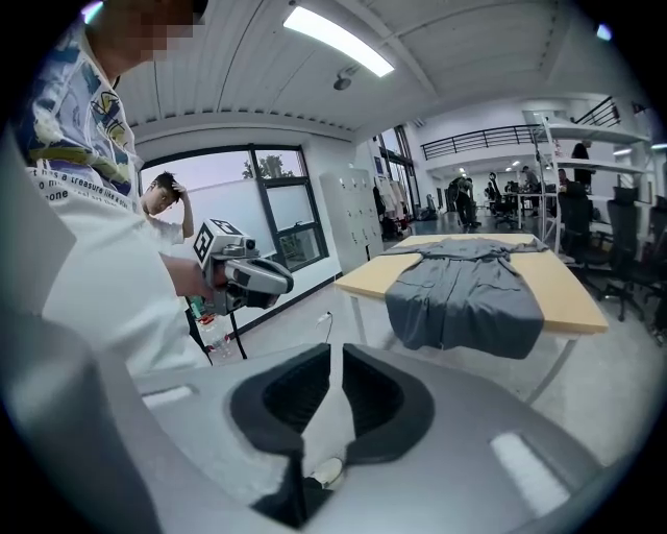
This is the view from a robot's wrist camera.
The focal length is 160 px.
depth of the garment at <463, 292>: 0.40 meters.
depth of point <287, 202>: 2.50 meters.
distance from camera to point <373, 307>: 1.78 meters.
